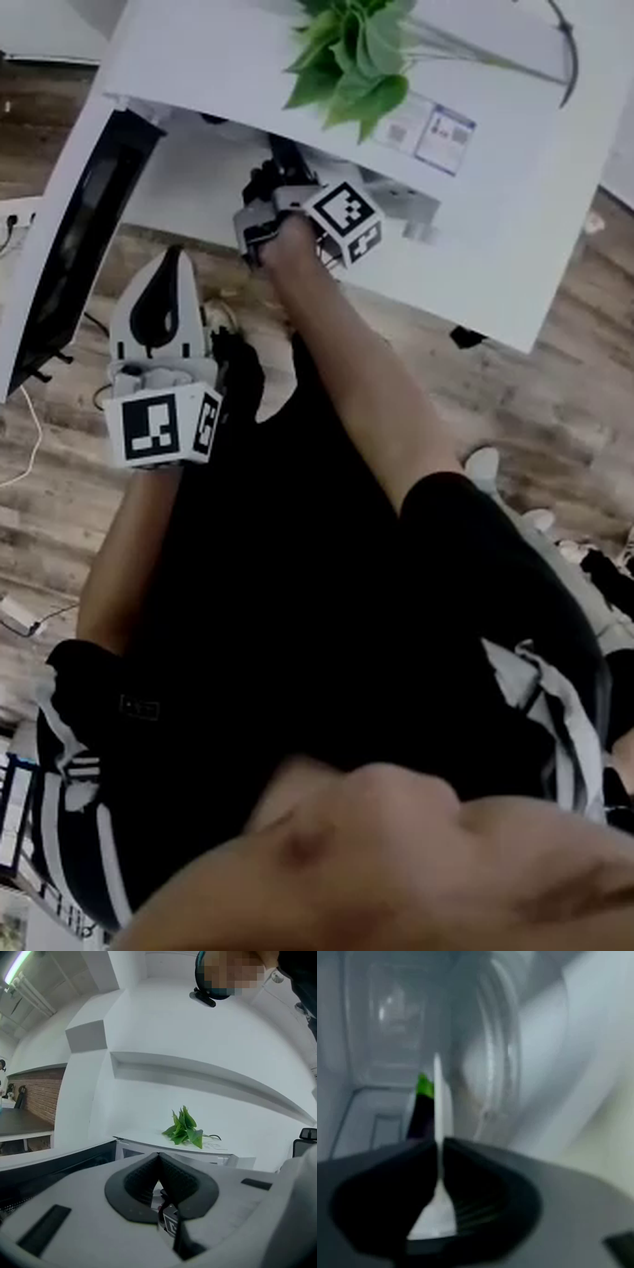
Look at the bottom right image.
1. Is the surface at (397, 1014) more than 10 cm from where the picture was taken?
Yes
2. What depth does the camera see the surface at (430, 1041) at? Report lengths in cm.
Roughly 25.7 cm
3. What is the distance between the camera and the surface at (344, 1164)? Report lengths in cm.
Roughly 6.0 cm
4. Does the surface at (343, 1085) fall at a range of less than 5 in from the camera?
No
